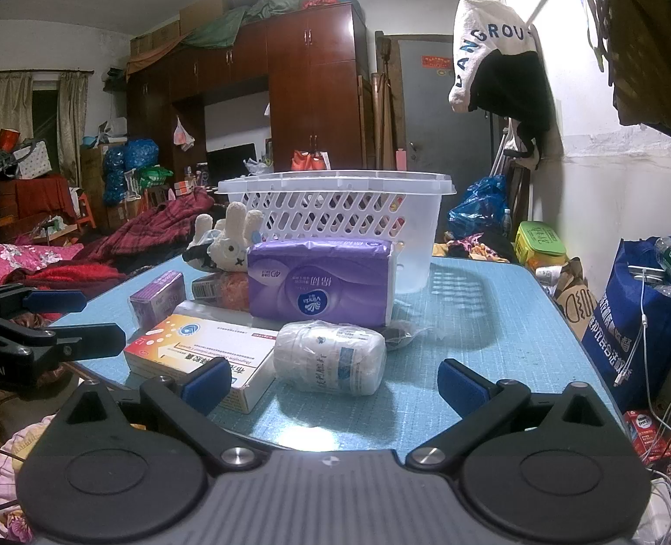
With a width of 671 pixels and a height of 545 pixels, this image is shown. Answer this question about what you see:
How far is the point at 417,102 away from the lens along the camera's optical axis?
242.3cm

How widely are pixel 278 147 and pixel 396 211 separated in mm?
2524

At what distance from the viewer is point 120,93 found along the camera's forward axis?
288.2 centimetres

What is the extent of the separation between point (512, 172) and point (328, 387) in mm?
1827

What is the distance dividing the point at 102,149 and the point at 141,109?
24.03 inches

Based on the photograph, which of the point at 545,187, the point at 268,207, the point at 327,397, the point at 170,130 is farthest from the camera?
the point at 170,130

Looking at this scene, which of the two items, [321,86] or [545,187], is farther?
[321,86]

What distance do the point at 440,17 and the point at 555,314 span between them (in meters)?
3.206

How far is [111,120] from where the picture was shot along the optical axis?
9.195 feet

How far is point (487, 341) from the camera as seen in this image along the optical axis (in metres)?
0.261

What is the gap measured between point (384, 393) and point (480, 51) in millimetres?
1347

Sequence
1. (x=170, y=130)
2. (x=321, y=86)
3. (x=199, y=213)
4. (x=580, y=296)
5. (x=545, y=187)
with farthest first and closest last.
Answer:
(x=170, y=130) → (x=321, y=86) → (x=199, y=213) → (x=545, y=187) → (x=580, y=296)

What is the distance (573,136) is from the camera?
0.870m

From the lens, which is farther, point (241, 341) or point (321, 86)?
point (321, 86)

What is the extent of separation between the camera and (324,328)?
21.0cm

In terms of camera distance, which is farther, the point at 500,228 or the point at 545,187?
the point at 500,228

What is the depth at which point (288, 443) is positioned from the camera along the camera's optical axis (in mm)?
168

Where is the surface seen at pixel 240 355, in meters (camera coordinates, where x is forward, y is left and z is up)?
(0.213, 0.066, -0.057)

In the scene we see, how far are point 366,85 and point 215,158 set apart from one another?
64.80 inches

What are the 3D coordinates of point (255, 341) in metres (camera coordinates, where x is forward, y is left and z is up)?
(0.229, 0.059, -0.050)

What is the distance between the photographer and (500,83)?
105.2 cm

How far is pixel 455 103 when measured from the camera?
1149mm

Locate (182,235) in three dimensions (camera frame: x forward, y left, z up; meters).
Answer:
(1.270, 0.650, 0.163)
